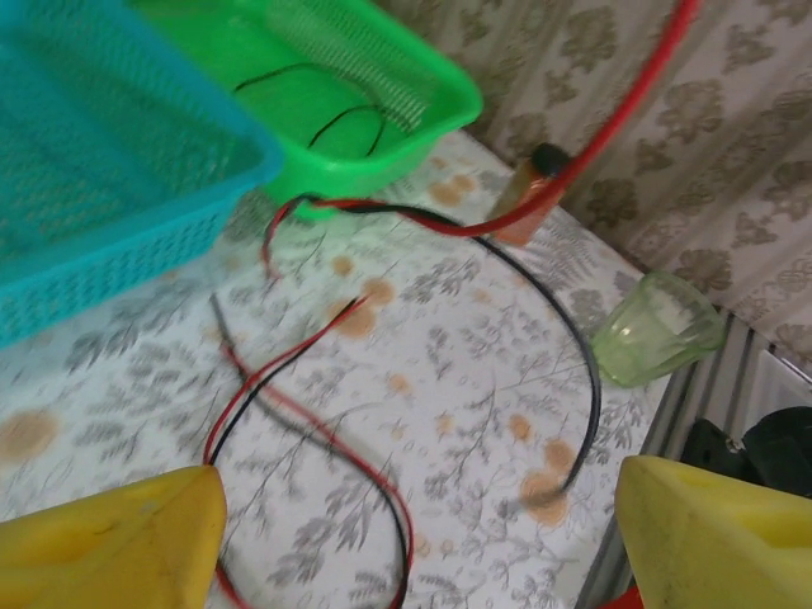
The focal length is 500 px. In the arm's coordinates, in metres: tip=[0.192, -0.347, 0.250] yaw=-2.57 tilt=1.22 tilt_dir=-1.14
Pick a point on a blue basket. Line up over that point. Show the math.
Blue basket: pixel (128, 157)
Going straight down, the gripper lands: below the image
Offset right in the image ≈ -0.179 m
Offset up in the image ≈ 0.330 m
Image right, in the arm's axes = (cos(yaw), sin(yaw)) = (cos(-2.57), sin(-2.57)) = (-0.841, -0.541)
Image up, in the arm's axes = (-sin(yaw), cos(yaw)) = (0.541, -0.841)
Move = offset right * image right + offset up * image up = -0.179 * (-0.841, -0.541) + 0.330 * (0.541, -0.841) = (0.329, -0.181) m
Goal = tip + move = (0.192, -0.347) + (0.329, -0.181) = (0.521, -0.528) m
Length of the move = sqrt(0.329^2 + (-0.181)^2) = 0.376 m
Already lined up (within 0.02 m)? 0.376 >= 0.02, so no
